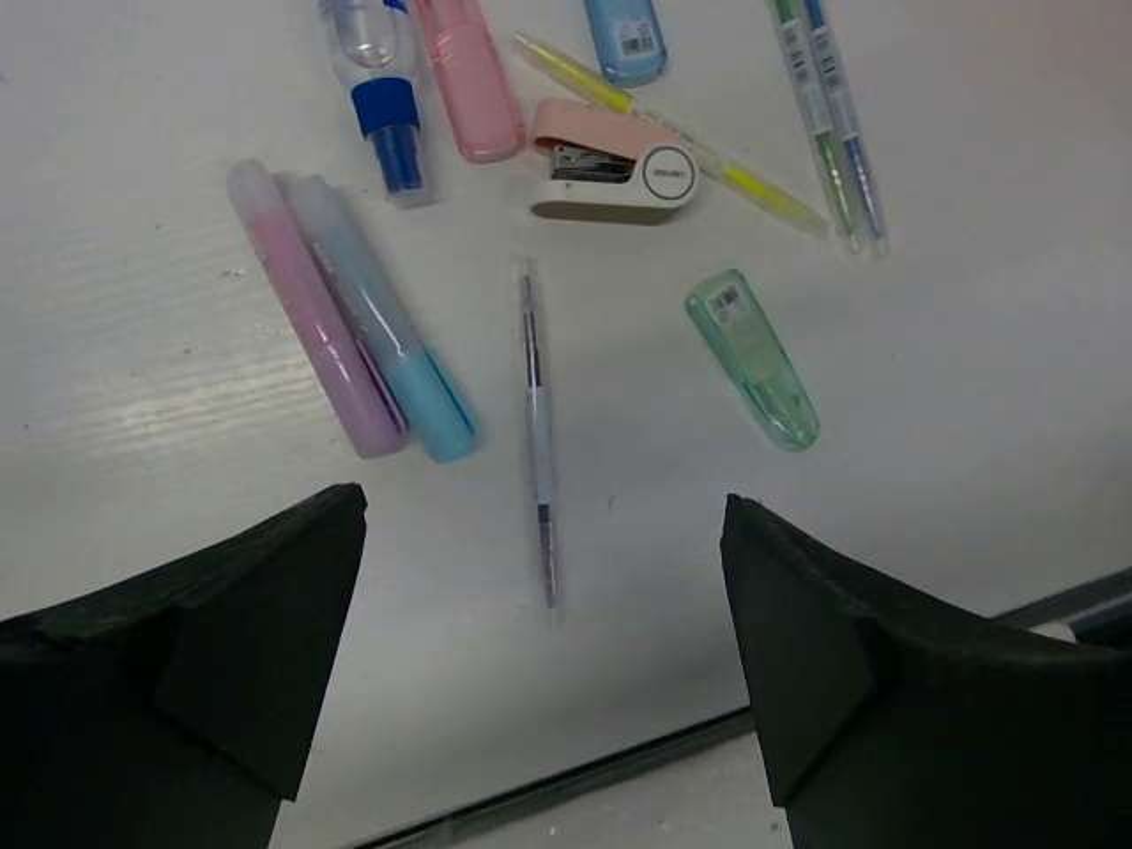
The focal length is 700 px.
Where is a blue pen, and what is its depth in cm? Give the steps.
Pixel: (421, 390)
Endpoints: (297, 183), (460, 456)
Span in the image = sqrt((460 - 297)^2 + (456 - 183)^2) = 318 px
Real span ≈ 11.8 cm
Depth = focal length * real span / span in the image = 700 * 11.8 / 318 = 26.0 cm
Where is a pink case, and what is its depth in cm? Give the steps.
Pixel: (485, 115)
Endpoints: (440, 86), (501, 67)
Span in the image = sqrt((501 - 440)^2 + (86 - 67)^2) = 64 px
Real span ≈ 2.6 cm
Depth = focal length * real span / span in the image = 700 * 2.6 / 64 = 28.4 cm
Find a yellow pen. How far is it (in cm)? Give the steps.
Pixel: (559, 66)
Endpoints: (513, 37), (827, 234)
Span in the image = sqrt((827 - 513)^2 + (234 - 37)^2) = 371 px
Real span ≈ 15.7 cm
Depth = focal length * real span / span in the image = 700 * 15.7 / 371 = 29.6 cm
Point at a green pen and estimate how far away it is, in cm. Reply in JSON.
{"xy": [796, 45], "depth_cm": 29.7}
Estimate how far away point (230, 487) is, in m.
0.27
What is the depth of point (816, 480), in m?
0.31
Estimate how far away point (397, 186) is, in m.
0.26
